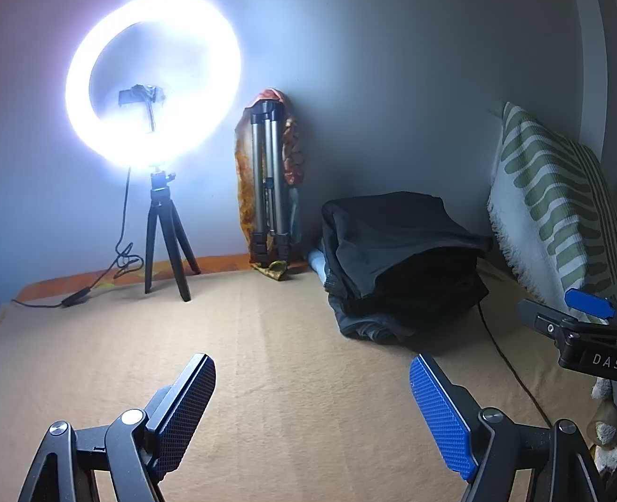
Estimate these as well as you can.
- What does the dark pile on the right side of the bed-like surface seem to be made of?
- It seems to be made of folded fabric.
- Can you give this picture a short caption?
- Ring light and dark folded cloth
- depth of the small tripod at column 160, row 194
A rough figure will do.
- 0.38 m
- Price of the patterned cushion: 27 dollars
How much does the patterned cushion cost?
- The patterned cushion costs 27 dollars.
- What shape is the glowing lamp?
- The lamp is shaped like a ring.
